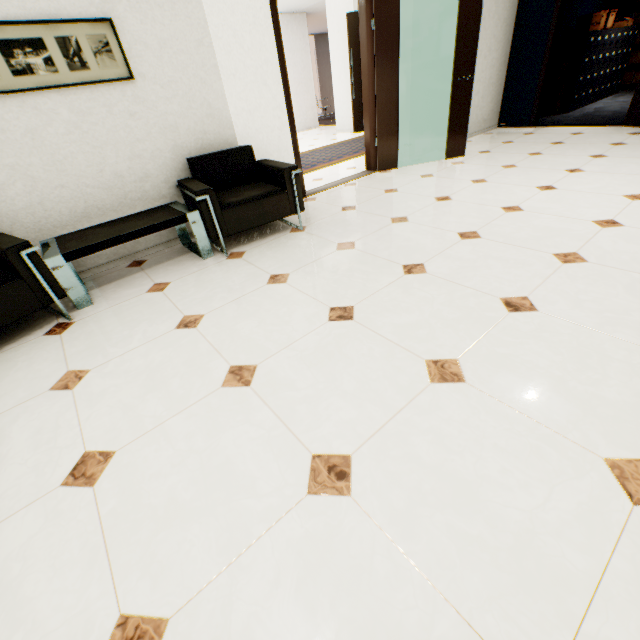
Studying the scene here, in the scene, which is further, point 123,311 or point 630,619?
point 123,311

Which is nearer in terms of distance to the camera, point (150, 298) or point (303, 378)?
point (303, 378)

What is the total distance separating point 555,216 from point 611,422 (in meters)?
2.27

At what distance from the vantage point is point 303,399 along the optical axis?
5.08 feet

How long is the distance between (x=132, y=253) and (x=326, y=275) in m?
2.18

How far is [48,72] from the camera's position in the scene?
247 centimetres

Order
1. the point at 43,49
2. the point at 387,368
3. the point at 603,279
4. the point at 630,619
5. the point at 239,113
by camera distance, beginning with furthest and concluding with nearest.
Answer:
1. the point at 239,113
2. the point at 43,49
3. the point at 603,279
4. the point at 387,368
5. the point at 630,619

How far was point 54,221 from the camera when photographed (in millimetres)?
2834

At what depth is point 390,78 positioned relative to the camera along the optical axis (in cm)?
431

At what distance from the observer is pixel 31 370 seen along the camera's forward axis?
79.8 inches

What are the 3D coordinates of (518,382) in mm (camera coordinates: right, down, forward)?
(907, 286, 1462)

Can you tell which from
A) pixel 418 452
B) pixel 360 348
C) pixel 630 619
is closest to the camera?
pixel 630 619

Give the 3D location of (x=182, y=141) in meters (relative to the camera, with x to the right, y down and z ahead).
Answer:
(-1.38, -1.79, 3.21)

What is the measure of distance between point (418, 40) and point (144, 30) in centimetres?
376

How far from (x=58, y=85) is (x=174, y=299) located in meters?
1.90

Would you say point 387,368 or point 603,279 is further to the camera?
point 603,279

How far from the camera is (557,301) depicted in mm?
1889

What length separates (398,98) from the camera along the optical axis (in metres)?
4.46

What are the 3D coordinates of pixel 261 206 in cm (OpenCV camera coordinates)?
(-56, -109, 307)

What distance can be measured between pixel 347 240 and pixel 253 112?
6.25 ft

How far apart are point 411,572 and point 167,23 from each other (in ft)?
13.6

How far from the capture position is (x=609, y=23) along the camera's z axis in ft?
22.1

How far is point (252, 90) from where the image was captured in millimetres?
3441
